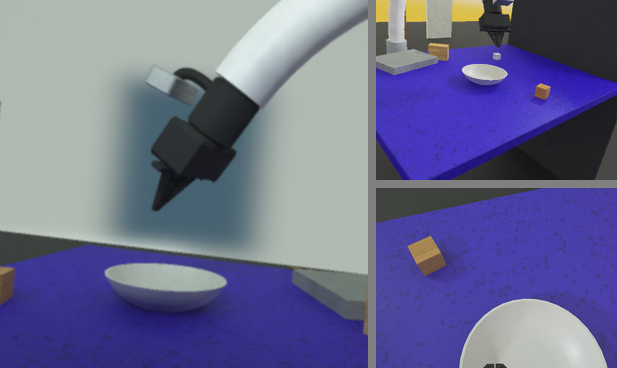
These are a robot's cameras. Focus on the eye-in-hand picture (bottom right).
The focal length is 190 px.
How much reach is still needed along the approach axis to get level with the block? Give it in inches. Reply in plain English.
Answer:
About 5.9 inches.
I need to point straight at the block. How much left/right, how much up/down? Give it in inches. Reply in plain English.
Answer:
3.6 inches left and 2.7 inches up in the gripper's own frame.
